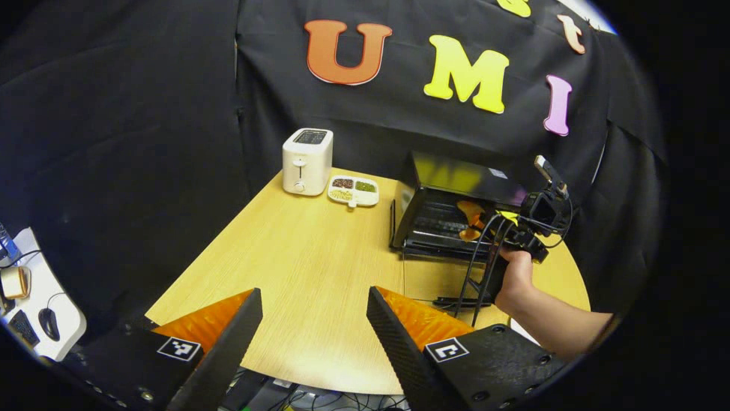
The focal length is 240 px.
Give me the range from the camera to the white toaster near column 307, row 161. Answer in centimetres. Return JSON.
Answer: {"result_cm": 58.5}
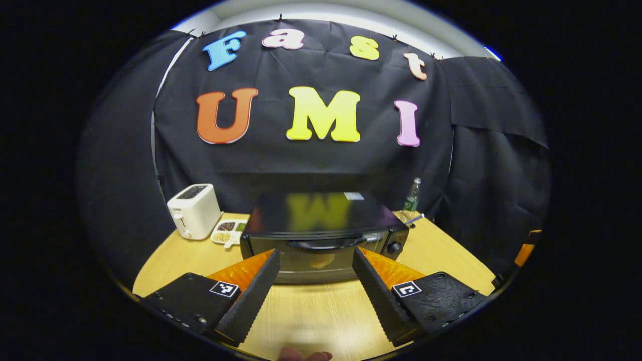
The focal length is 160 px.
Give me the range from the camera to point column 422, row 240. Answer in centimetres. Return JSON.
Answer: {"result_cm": 44.7}
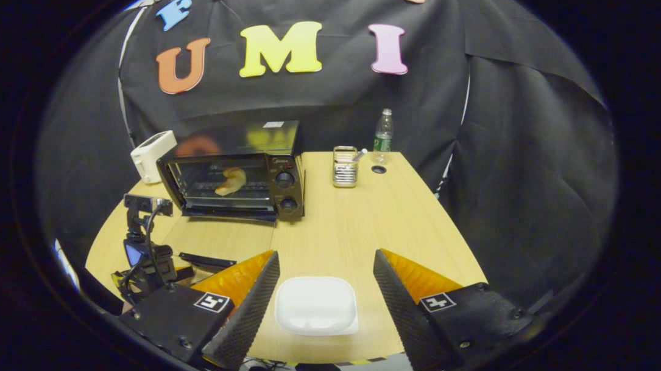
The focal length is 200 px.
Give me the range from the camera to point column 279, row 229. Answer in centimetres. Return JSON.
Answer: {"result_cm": 44.6}
